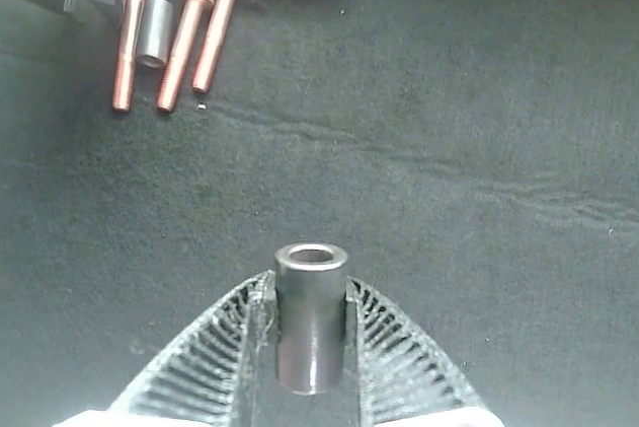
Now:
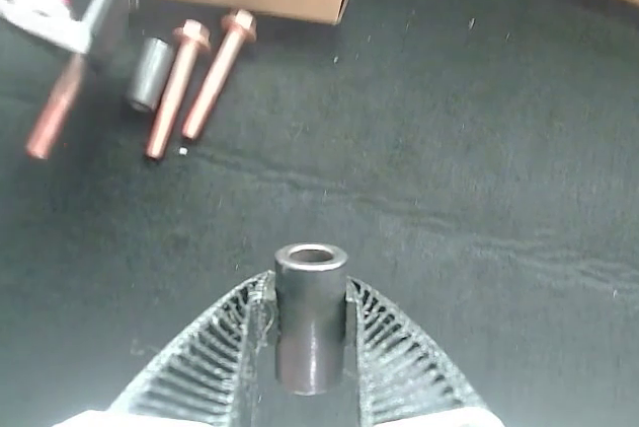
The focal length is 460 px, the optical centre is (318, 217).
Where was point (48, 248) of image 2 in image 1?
[83, 200]
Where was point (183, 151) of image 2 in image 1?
[202, 107]
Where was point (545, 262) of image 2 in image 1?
[544, 202]
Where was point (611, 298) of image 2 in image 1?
[607, 236]
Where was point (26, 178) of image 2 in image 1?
[59, 135]
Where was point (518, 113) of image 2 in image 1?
[521, 59]
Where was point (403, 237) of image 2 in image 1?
[409, 183]
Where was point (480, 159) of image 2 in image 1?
[483, 106]
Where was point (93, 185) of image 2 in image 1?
[120, 140]
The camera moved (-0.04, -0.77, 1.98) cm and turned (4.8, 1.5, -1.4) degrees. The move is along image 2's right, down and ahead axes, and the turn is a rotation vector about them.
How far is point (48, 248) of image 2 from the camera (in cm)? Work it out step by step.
Match in image 1: (83, 200)
Lens distortion: small
With the camera's turn undone = (83, 200) rotated by (-4.8, -1.5, 1.4) degrees = (68, 233)
Shift in x = 68 - 48 = 20 px
Pixels from centre = 68 - 318 = -250 px
Depth = (focal length * move right - pixels from centre * move ahead) / shift = (460 * (-0.04) - (-250) * 1.98) / 20 = (-18.4 - (-495)) / 20 = 476.6 / 20 = 23.8 cm
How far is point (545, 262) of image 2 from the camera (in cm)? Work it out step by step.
Match in image 1: (544, 202)
Lens distortion: small
With the camera's turn undone = (544, 202) rotated by (-4.8, -1.5, 1.4) degrees = (529, 246)
Shift in x = 529 - 545 = -16 px
Pixels from centre = 529 - 318 = 211 px
Depth = (focal length * move right - pixels from centre * move ahead) / shift = (460 * (-0.04) - 211 * 1.98) / (-16) = (-18.4 - 417.78) / (-16) = -436.18 / (-16) = 27.3 cm
